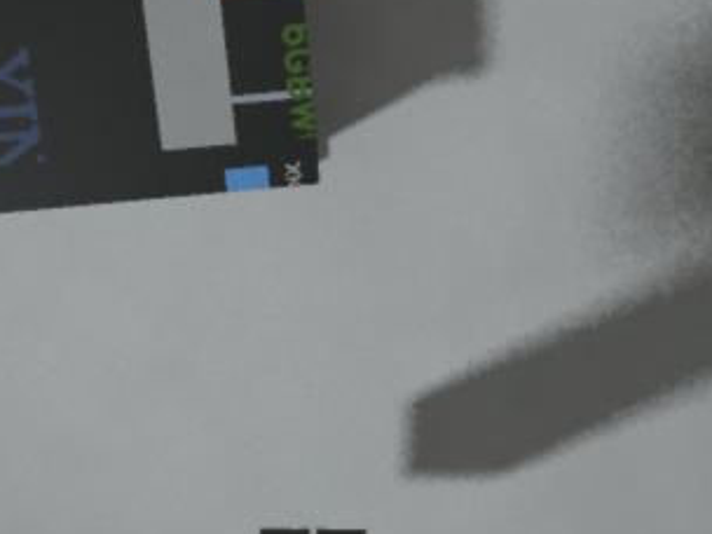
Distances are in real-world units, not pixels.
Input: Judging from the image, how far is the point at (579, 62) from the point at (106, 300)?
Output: 7.0 centimeters
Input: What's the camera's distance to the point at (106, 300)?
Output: 10.8 centimeters
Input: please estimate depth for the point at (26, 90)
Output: 8.4 centimeters
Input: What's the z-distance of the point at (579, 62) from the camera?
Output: 10.3 centimeters
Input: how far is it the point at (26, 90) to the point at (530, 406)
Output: 7.7 centimeters
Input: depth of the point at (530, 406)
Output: 11.5 centimeters
